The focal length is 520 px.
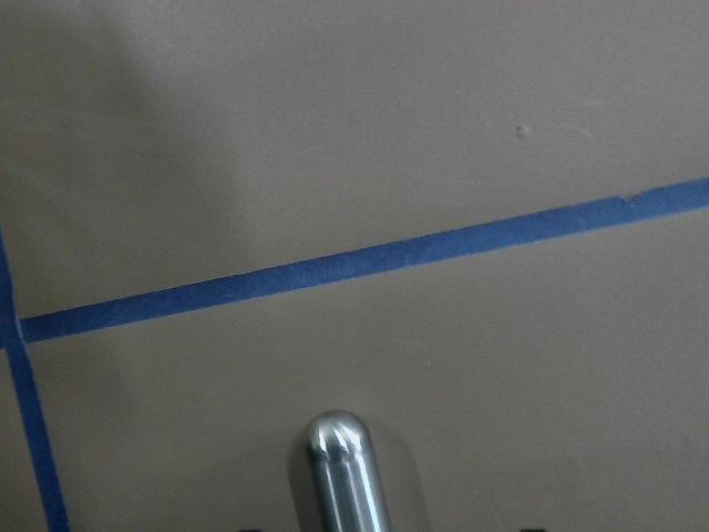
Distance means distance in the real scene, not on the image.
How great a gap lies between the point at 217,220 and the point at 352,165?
0.054 metres

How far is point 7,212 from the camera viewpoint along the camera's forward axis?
202 millimetres

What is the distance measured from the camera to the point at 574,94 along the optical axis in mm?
172

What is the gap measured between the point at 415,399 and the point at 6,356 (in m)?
0.163

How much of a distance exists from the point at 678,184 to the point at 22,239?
0.787 ft

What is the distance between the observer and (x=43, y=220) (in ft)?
0.656

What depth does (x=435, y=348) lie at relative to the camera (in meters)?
0.184

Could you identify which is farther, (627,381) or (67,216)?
(67,216)

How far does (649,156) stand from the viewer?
0.559ft

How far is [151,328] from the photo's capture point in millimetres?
197

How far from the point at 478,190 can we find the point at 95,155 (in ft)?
0.469

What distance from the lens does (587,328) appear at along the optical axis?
17.6 centimetres

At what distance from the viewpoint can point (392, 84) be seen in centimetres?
18.0

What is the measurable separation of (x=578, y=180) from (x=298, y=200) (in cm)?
9.7

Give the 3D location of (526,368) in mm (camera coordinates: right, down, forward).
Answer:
(60, 35, 180)

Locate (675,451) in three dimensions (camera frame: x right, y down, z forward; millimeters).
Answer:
(109, 62, 175)

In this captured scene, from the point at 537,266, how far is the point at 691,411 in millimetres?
71

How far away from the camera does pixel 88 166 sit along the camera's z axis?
0.196 m

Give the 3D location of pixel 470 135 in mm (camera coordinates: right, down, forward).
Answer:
(40, -46, 178)

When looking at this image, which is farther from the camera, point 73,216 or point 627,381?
point 73,216

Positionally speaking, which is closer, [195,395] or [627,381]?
[627,381]
